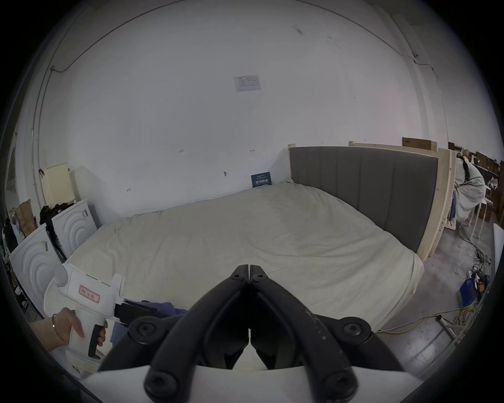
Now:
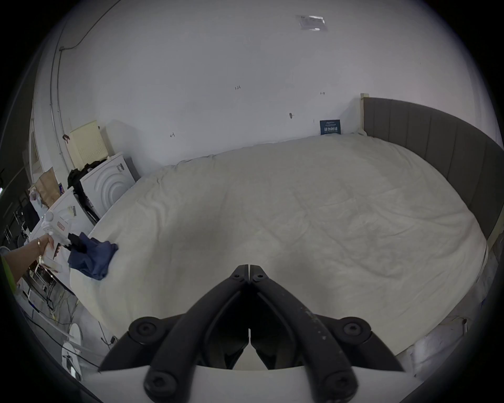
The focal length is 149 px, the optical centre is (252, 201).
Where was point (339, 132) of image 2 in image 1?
[269, 183]
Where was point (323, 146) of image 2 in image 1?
[246, 200]
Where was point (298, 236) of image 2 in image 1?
[195, 275]
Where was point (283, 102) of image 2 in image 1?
[218, 162]
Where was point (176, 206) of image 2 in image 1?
[126, 254]
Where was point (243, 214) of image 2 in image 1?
[167, 261]
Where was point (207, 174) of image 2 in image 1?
[152, 229]
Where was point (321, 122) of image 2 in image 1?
[252, 176]
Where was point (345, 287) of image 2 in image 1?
hidden
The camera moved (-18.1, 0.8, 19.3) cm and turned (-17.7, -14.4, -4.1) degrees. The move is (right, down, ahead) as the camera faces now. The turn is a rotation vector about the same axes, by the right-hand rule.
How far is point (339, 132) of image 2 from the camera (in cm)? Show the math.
Match in image 1: (269, 183)
Lens distortion: too large to triangulate
Depth by eye: about 97.5 cm
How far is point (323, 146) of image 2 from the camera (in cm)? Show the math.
Match in image 1: (246, 200)
Lens distortion: too large to triangulate
Depth by eye: about 73.9 cm
